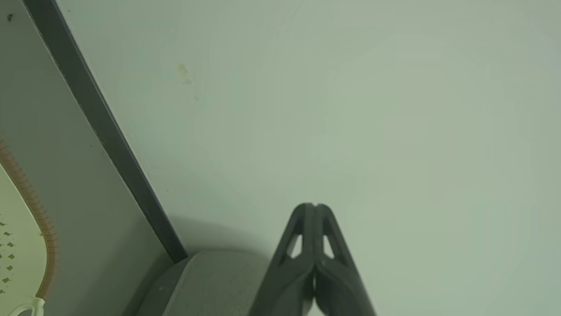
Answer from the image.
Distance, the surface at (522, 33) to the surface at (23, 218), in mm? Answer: about 650 millimeters
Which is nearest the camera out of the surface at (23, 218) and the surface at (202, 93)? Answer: the surface at (23, 218)
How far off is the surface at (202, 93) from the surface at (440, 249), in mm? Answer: about 544 millimeters
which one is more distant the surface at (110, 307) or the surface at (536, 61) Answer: the surface at (110, 307)
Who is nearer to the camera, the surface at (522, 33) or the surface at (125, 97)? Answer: the surface at (522, 33)
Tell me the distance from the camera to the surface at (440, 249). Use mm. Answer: about 656 millimeters
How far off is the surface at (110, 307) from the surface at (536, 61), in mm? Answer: about 828 millimeters
